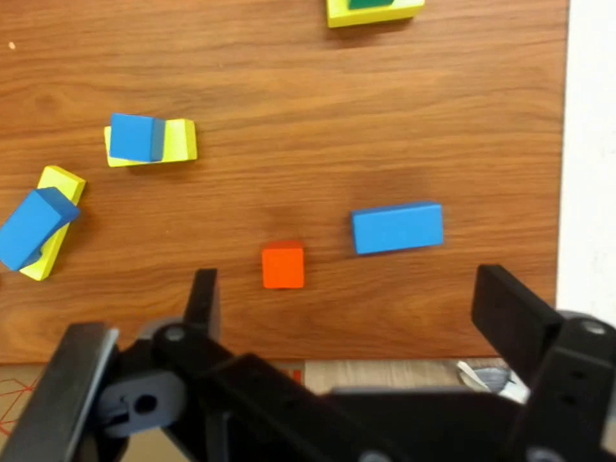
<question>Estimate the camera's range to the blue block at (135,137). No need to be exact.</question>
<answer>~30 centimeters</answer>
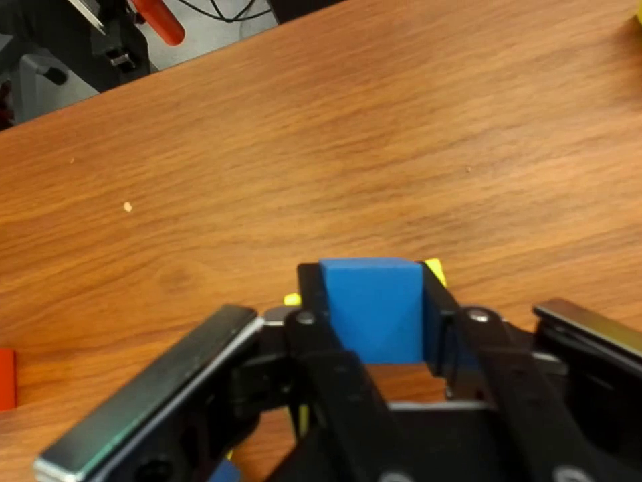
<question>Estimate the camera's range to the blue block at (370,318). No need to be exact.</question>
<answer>~13 centimeters</answer>
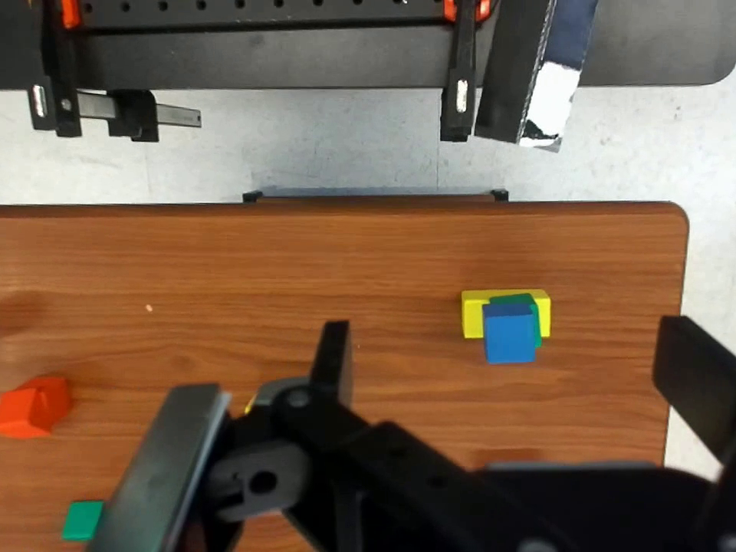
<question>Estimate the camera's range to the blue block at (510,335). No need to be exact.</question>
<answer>~35 centimeters</answer>
